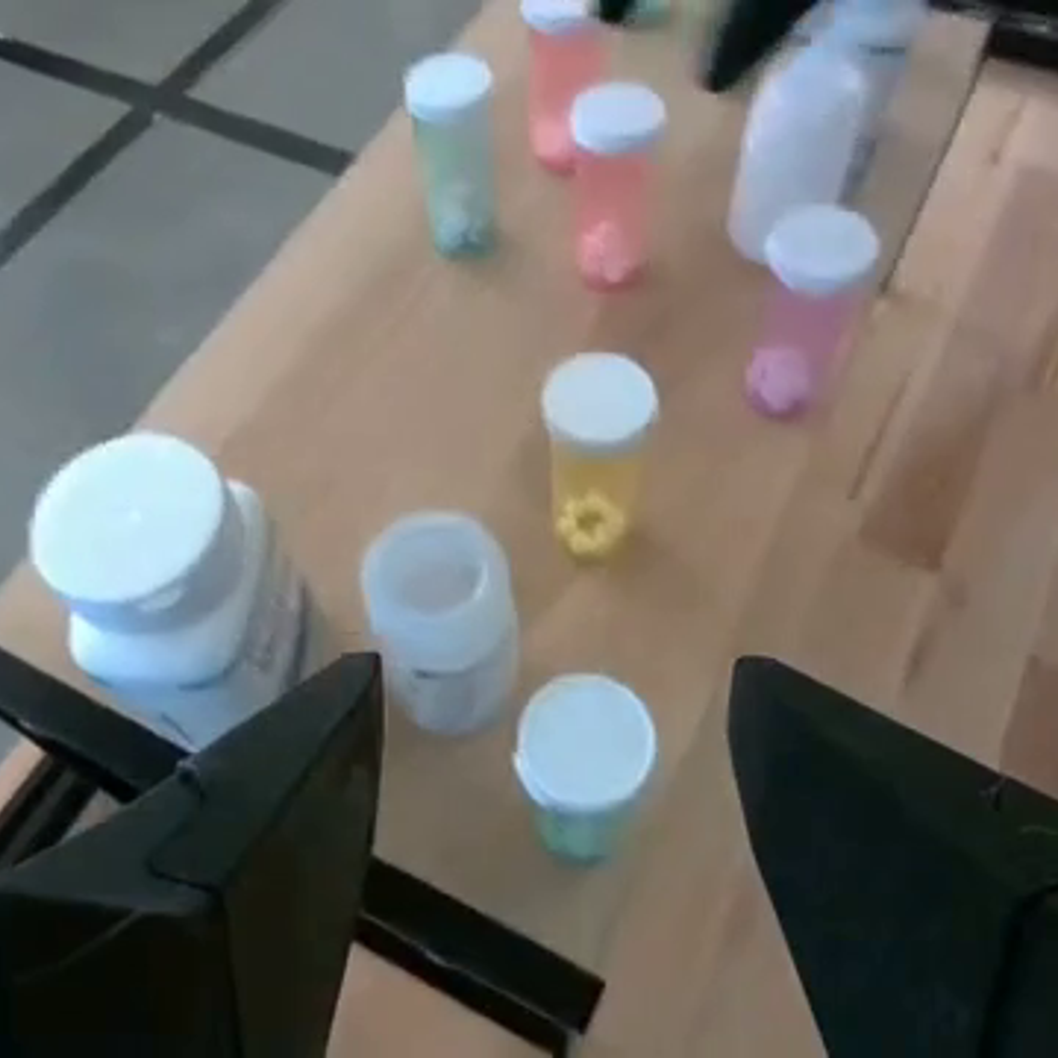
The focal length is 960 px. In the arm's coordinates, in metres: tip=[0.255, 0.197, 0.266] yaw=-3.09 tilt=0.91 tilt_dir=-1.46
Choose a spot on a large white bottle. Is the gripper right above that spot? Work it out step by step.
Large white bottle: pixel (812, 98)
Where the gripper would land: (578, 921)
Gap right in the image ≈ 0.079 m
Gap up in the image ≈ 0.212 m
Image right, in the arm's axes = (cos(yaw), sin(yaw)) = (cos(-3.09), sin(-3.09)) = (-0.999, -0.052)
Image up, in the arm's axes = (-sin(yaw), cos(yaw)) = (0.052, -0.999)
Move = gap right · image right + gap up · image up = 0.079 · (-0.999, -0.052) + 0.212 · (0.052, -0.999) = (-0.068, -0.216) m
New position = tip + move = (0.255, 0.197) + (-0.068, -0.216) = (0.187, -0.019) m
Distance to move = √((-0.068)² + (-0.216)²) = 0.226 m
Lined up (within 0.02 m)? 0.226 ≥ 0.02, so no
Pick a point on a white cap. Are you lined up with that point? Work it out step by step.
White cap: pixel (615, 116)
Where the gripper would land: (578, 921)
Gap right in the image ≈ 0.022 m
Gap up in the image ≈ 0.205 m
Image right, in the arm's axes = (cos(yaw), sin(yaw)) = (cos(-3.09), sin(-3.09)) = (-0.999, -0.052)
Image up, in the arm's axes = (-sin(yaw), cos(yaw)) = (0.052, -0.999)
Move = gap right · image right + gap up · image up = 0.022 · (-0.999, -0.052) + 0.205 · (0.052, -0.999) = (-0.011, -0.206) m
New position = tip + move = (0.255, 0.197) + (-0.011, -0.206) = (0.244, -0.009) m
Distance to move = √((-0.011)² + (-0.206)²) = 0.206 m
Lined up (within 0.02 m)? 0.206 ≥ 0.02, so no
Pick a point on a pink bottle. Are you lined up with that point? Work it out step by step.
Pink bottle: pixel (824, 245)
Where the gripper would land: (578, 921)
Gap right in the image ≈ 0.071 m
Gap up in the image ≈ 0.151 m
Image right, in the arm's axes = (cos(yaw), sin(yaw)) = (cos(-3.09), sin(-3.09)) = (-0.999, -0.052)
Image up, in the arm's axes = (-sin(yaw), cos(yaw)) = (0.052, -0.999)
Move = gap right · image right + gap up · image up = 0.071 · (-0.999, -0.052) + 0.151 · (0.052, -0.999) = (-0.063, -0.155) m
New position = tip + move = (0.255, 0.197) + (-0.063, -0.155) = (0.192, 0.042) m
Distance to move = √((-0.063)² + (-0.155)²) = 0.167 m
Lined up (within 0.02 m)? 0.167 ≥ 0.02, so no
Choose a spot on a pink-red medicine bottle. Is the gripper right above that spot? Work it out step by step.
Pink-red medicine bottle: pixel (583, 54)
Where the gripper would land: (578, 921)
Gap right in the image ≈ 0.016 m
Gap up in the image ≈ 0.262 m
Image right, in the arm's axes = (cos(yaw), sin(yaw)) = (cos(-3.09), sin(-3.09)) = (-0.999, -0.052)
Image up, in the arm's axes = (-sin(yaw), cos(yaw)) = (0.052, -0.999)
Move = gap right · image right + gap up · image up = 0.016 · (-0.999, -0.052) + 0.262 · (0.052, -0.999) = (-0.002, -0.263) m
New position = tip + move = (0.255, 0.197) + (-0.002, -0.263) = (0.253, -0.066) m
Distance to move = √((-0.002)² + (-0.263)²) = 0.263 m
Lined up (within 0.02 m)? 0.263 ≥ 0.02, so no
